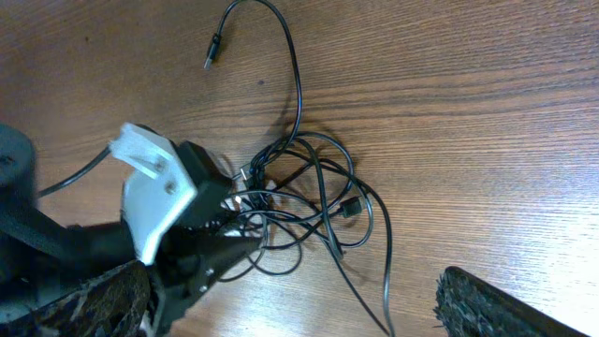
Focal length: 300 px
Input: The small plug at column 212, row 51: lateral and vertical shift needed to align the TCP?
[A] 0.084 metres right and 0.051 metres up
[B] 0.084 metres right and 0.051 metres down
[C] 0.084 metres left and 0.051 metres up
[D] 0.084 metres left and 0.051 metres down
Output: C
